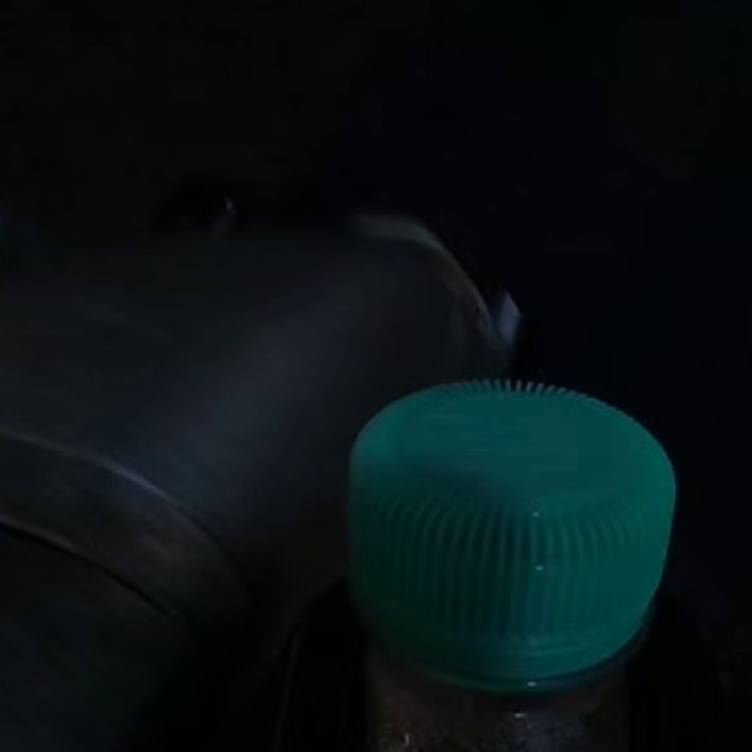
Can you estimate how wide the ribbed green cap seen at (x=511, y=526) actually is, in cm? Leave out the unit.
2.9
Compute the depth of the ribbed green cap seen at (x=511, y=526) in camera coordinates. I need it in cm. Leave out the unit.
7.1
